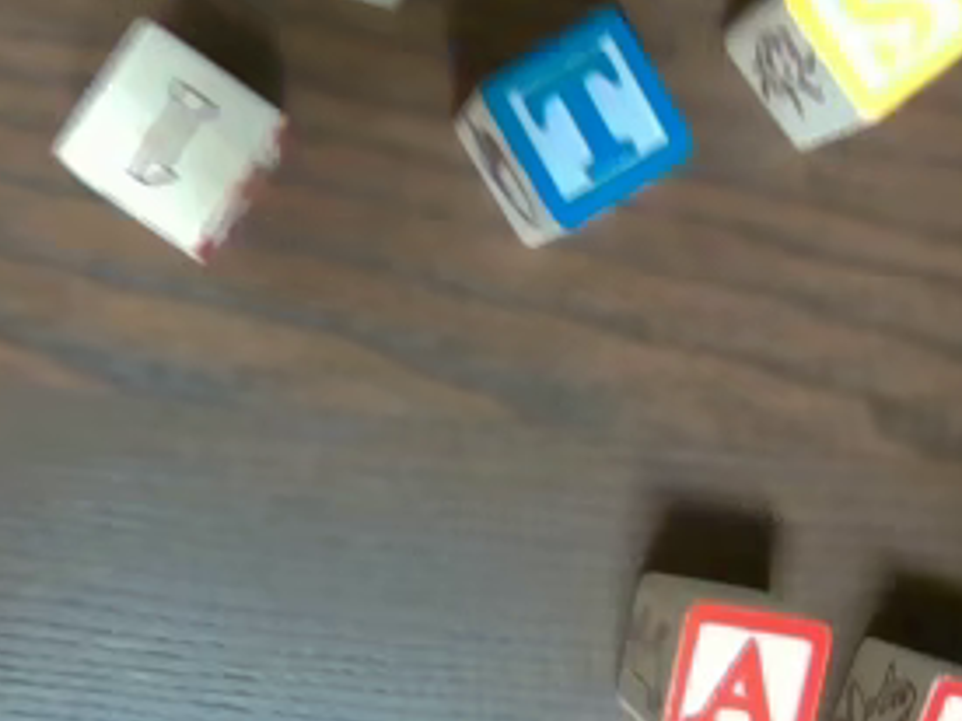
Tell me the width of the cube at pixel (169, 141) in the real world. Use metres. 0.034 m
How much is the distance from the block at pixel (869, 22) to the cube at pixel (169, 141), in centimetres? 13.1 cm
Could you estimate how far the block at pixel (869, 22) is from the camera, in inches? 8.2 in
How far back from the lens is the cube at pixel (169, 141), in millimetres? 203 mm
